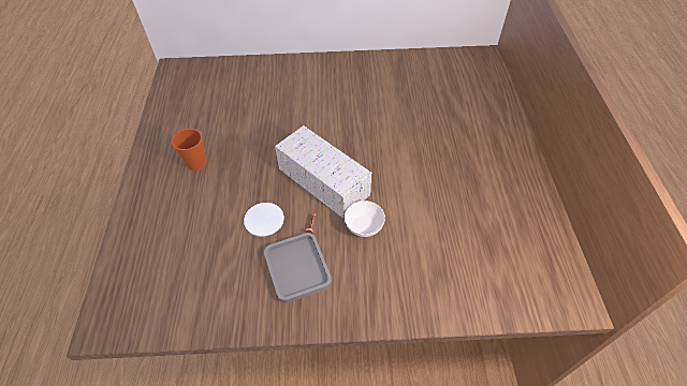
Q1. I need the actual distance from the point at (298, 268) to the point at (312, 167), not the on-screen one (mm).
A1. 255

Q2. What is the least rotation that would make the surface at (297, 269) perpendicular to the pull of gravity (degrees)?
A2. 0

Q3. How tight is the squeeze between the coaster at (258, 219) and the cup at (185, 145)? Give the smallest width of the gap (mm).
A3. 206

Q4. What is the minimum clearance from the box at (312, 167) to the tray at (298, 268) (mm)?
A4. 93

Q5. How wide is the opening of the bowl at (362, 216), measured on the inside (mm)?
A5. 98

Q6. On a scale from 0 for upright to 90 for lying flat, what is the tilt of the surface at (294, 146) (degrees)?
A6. 90

